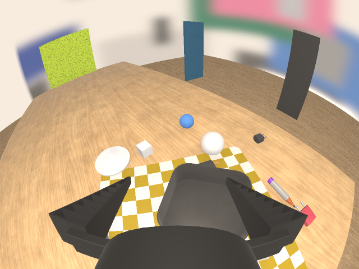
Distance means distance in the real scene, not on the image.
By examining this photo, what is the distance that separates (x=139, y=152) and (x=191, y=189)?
0.537ft

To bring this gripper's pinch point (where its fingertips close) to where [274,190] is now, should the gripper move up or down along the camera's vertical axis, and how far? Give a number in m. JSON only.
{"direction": "down", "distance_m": 0.075}

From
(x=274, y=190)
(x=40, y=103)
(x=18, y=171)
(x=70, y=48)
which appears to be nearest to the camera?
(x=274, y=190)

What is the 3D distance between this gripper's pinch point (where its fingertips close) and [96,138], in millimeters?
378

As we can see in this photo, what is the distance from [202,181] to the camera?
0.29 metres

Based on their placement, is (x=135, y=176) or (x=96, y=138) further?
(x=96, y=138)

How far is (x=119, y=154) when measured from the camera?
0.35 m

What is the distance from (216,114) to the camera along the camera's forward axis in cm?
48.7

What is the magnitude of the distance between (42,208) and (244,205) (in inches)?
16.79

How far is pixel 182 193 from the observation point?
0.27m

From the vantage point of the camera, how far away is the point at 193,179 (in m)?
0.29

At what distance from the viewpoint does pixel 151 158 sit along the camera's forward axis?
0.35 metres

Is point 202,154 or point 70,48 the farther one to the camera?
point 70,48

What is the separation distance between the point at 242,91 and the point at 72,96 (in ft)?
8.37

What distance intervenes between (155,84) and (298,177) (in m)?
0.73

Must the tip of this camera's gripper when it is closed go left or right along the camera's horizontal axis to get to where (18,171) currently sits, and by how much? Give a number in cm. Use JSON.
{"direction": "left", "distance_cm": 59.3}

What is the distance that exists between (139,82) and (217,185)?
719 mm

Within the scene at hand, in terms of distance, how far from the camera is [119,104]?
0.58 m

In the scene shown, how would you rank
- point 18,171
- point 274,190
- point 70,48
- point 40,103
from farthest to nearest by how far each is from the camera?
point 70,48, point 40,103, point 18,171, point 274,190

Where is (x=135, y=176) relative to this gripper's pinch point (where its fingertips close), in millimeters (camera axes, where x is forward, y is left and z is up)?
(168, 96, -46)

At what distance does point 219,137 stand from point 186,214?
0.18 m

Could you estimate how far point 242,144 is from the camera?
0.37 meters

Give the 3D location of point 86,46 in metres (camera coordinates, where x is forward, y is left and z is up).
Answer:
(1.059, 0.916, 0.867)

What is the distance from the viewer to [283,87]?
5.565 feet

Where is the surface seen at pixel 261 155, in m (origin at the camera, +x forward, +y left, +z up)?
(0.337, -0.213, -0.055)

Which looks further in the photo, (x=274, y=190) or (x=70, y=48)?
(x=70, y=48)

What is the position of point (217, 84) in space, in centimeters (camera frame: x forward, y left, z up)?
(266.9, -73.6, 97.5)
